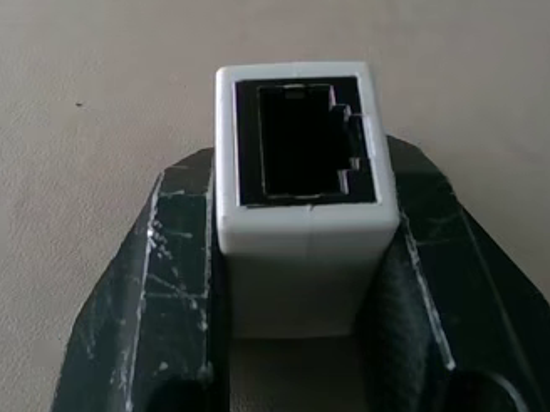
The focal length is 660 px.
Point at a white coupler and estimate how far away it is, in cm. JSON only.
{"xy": [304, 257], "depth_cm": 7.0}
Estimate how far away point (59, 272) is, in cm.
9.5
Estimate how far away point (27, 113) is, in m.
0.113
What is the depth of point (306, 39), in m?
0.120
